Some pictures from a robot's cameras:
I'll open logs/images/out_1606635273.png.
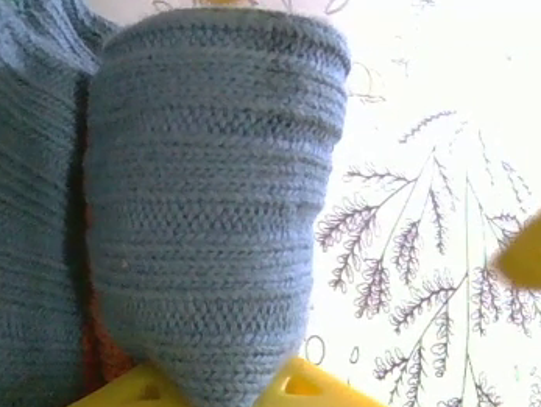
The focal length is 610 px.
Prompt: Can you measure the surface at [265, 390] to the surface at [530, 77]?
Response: 16.7 cm.

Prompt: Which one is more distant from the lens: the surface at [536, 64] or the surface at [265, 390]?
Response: The surface at [536, 64].

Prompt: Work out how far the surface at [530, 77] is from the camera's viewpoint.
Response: 20.8 cm.

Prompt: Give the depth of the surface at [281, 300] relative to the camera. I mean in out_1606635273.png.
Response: 7.8 cm.

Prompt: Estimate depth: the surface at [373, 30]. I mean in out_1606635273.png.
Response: 16.6 cm.

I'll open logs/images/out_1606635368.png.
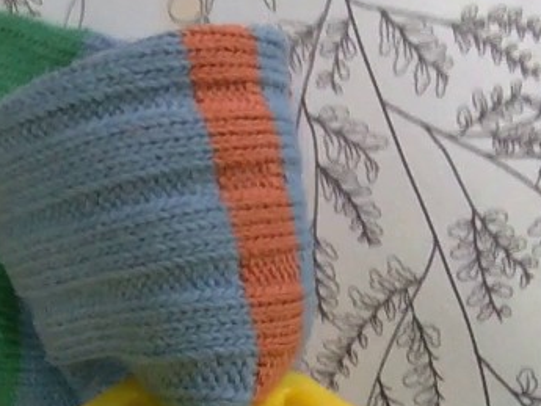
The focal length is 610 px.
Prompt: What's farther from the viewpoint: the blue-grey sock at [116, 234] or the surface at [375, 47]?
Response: The surface at [375, 47].

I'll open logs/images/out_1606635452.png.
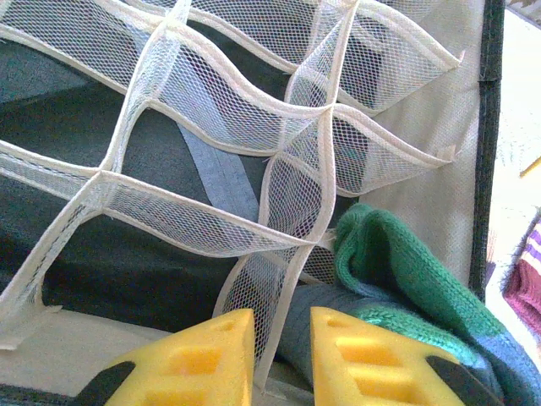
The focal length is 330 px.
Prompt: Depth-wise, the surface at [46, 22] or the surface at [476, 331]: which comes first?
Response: The surface at [476, 331].

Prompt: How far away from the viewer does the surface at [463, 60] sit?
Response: 17.3 cm.

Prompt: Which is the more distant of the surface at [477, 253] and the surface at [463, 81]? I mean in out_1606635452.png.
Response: The surface at [463, 81].

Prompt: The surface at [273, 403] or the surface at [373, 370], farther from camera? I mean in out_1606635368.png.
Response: The surface at [373, 370].

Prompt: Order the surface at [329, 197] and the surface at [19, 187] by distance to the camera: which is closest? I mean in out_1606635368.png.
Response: The surface at [19, 187].

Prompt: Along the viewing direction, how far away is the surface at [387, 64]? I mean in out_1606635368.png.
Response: 11.5 cm.

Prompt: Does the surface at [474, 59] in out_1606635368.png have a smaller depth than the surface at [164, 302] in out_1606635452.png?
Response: Yes.

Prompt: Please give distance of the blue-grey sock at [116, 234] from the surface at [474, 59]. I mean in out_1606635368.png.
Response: 7.5 cm.

